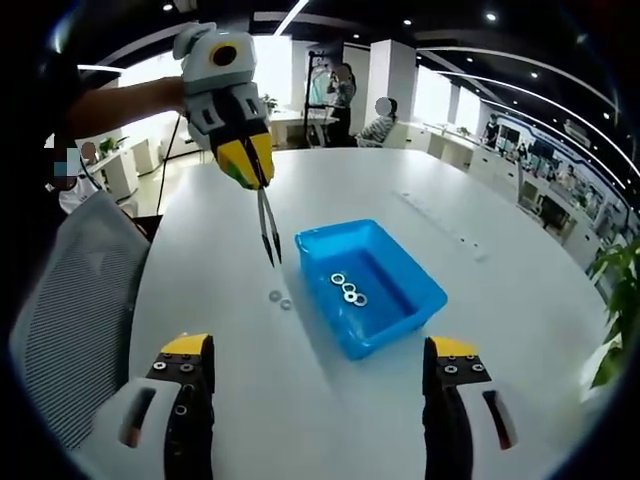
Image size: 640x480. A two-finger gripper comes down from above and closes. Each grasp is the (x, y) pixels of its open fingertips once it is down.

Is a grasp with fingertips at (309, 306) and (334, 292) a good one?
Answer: Yes

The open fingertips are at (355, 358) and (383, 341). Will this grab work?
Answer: No

